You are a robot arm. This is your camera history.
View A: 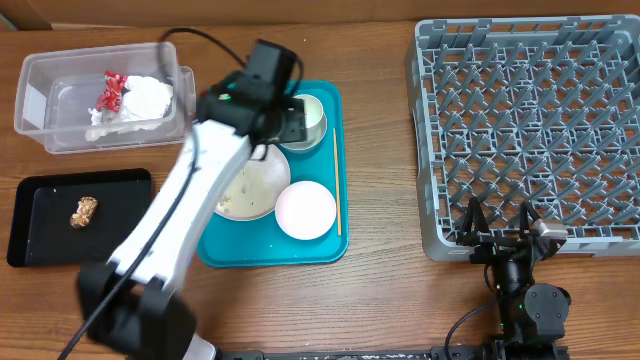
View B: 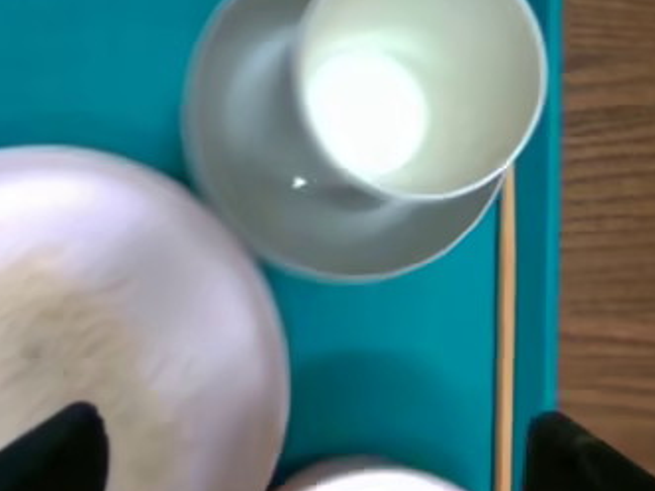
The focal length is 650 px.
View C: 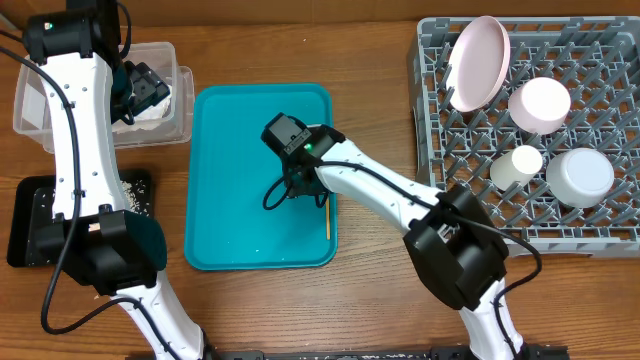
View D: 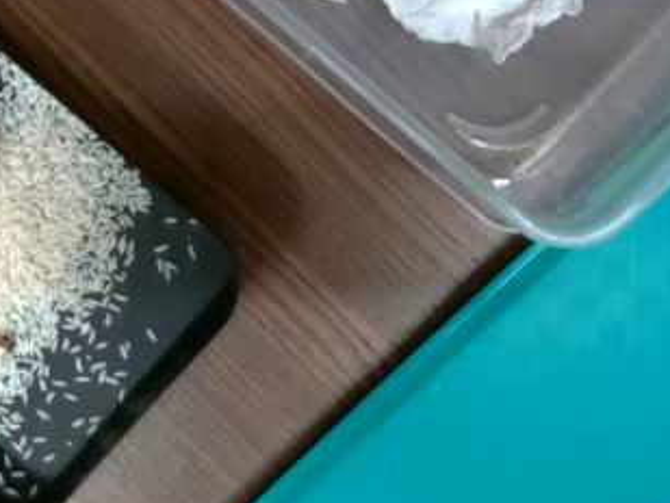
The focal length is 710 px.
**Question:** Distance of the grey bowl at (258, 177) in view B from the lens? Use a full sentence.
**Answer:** The range from the camera to the grey bowl at (258, 177) in view B is 26.4 cm.

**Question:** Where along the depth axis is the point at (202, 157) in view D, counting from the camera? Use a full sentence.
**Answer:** Seen from the camera, the point at (202, 157) in view D lies at a depth of 30.3 cm.

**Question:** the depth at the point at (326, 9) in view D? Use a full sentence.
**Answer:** By my estimate, the point at (326, 9) in view D is 28.7 cm from the camera.

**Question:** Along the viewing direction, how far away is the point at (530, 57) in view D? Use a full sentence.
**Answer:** The image puts the point at (530, 57) in view D at a depth of 28.7 cm.

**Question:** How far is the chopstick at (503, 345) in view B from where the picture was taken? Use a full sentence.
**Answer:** The camera sees the chopstick at (503, 345) in view B at a depth of 28.9 cm.

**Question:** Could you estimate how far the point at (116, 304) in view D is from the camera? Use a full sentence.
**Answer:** The distance from the camera to the point at (116, 304) in view D comes out to 30.7 cm.

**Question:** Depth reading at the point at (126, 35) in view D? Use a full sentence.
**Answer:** The point at (126, 35) in view D lies at roughly 29.7 cm from the camera.

